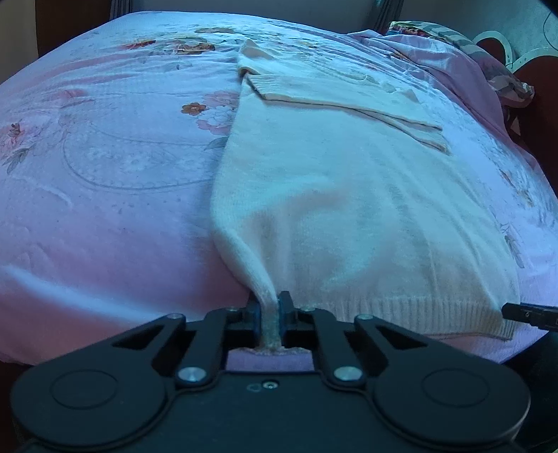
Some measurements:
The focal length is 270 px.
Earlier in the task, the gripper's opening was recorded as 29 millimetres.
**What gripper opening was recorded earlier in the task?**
The recorded gripper opening was 29 millimetres.

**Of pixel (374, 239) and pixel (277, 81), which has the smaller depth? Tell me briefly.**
Pixel (374, 239) sits closer.

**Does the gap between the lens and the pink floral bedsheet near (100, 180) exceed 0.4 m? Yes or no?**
No.

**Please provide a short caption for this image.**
Pale garment on a floral-covered bed

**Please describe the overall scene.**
A pale knitted garment with a ribbed hem lies spread out on a bed covered with a pink and lavender floral sheet. A black gripper is in the foreground near the edge of the garment, and another dark gripper tip is visible at the right. Bunched fabric and a dark reddish-brown structure with pale curved sections appear in the upper right.

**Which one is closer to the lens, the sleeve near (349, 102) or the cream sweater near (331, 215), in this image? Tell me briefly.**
It looks like the cream sweater is nearer.

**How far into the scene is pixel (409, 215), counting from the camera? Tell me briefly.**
I'd say 0.234 m.

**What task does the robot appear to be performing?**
Apparently folding or arranging a garment

